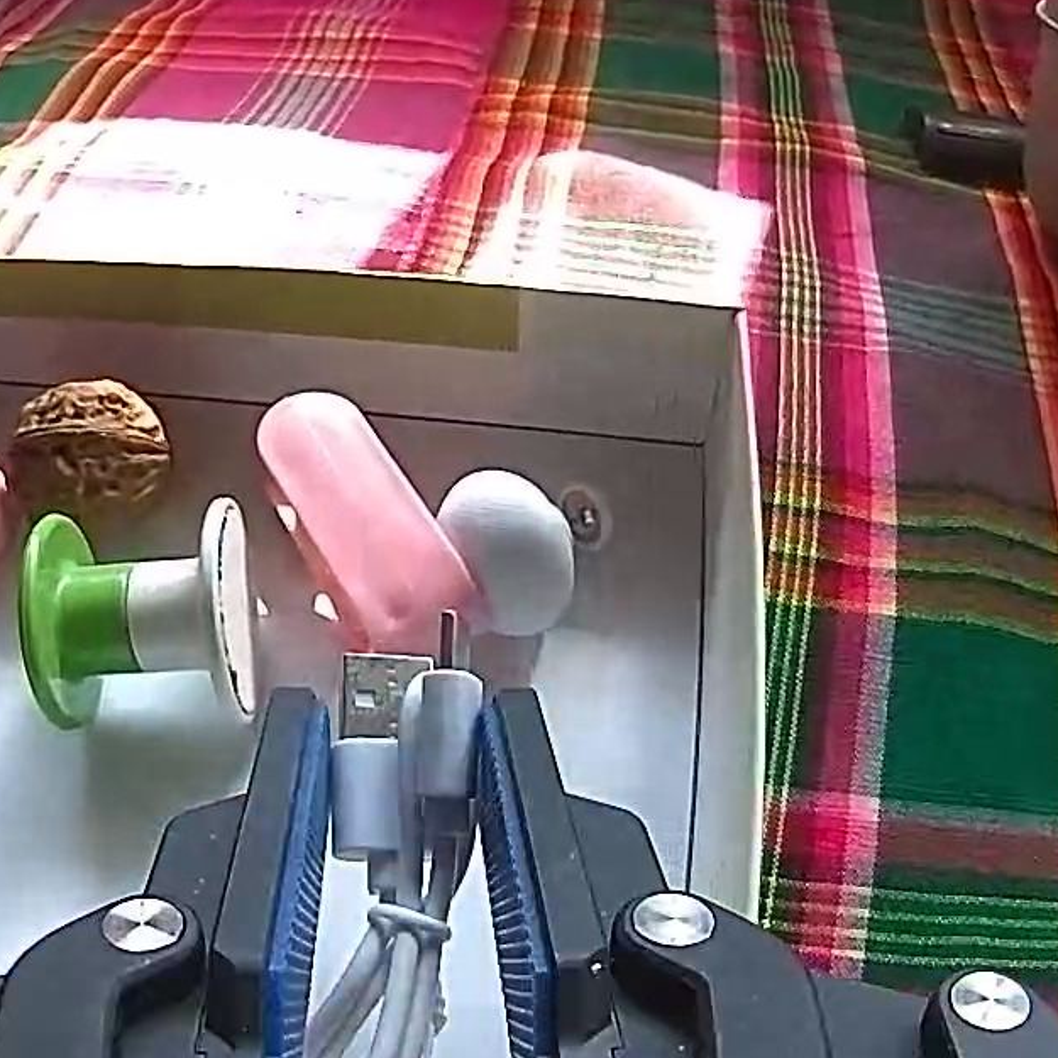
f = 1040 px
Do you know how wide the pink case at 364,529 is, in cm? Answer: Approx. 2.0 centimetres.
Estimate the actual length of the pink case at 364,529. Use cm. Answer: Approx. 4.6 centimetres.
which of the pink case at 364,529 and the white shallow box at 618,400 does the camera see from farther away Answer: The white shallow box.
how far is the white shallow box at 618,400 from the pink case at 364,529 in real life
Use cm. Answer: Approx. 5.7 centimetres.
